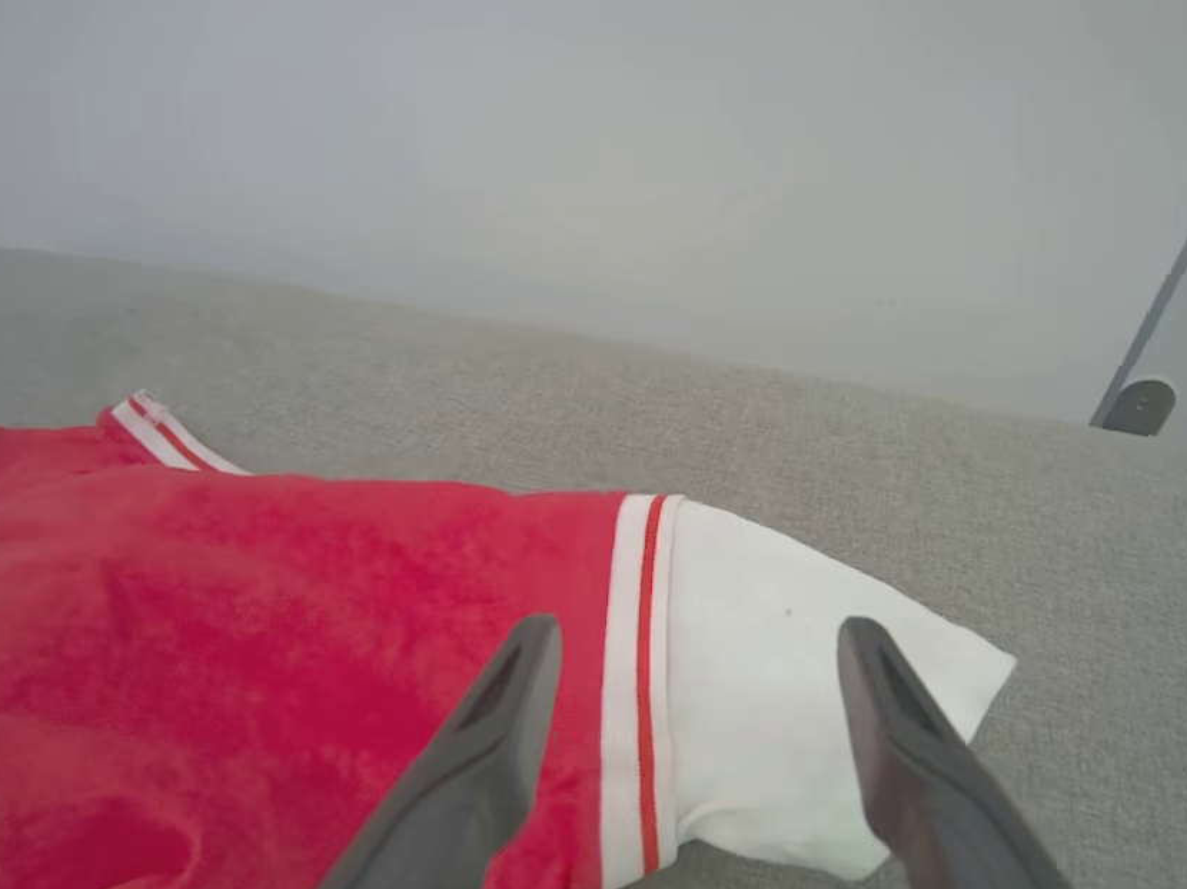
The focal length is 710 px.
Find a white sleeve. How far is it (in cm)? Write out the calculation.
Position in the image: (764, 595)
Opposite edges: (719, 846), (854, 569)
Size in the image = sqrt((854 - 719)^2 + (846 - 569)^2) = 308 px
Physical size ≈ 7.9 cm
Depth = focal length * physical size / size in the image = 710 * 7.9 / 308 = 18.2 cm
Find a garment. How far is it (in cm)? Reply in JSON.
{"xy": [135, 648], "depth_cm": 17.8}
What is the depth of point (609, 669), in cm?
18.2
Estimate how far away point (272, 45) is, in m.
0.48
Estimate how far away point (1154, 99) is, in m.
0.38
